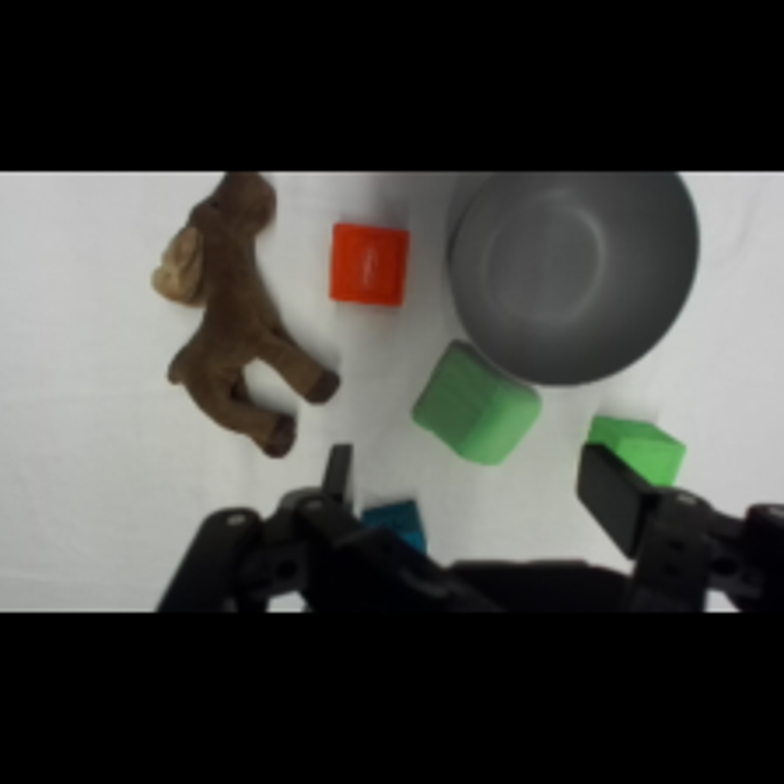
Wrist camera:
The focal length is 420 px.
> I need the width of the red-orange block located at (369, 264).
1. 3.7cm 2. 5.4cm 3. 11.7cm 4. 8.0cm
2
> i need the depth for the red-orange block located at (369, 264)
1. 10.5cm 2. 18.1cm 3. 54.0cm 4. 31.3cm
4
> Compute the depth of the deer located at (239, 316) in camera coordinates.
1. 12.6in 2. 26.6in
1
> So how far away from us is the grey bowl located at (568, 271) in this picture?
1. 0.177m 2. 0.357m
2
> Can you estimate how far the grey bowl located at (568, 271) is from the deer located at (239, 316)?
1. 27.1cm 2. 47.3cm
1
